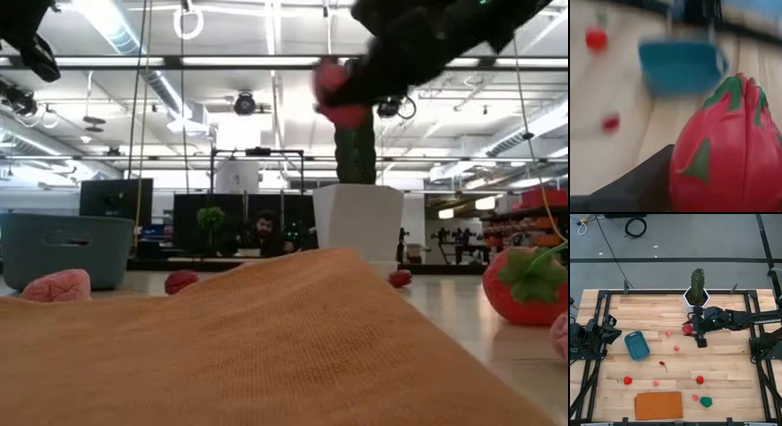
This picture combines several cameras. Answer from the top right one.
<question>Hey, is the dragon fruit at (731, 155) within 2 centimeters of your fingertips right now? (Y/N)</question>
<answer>N</answer>
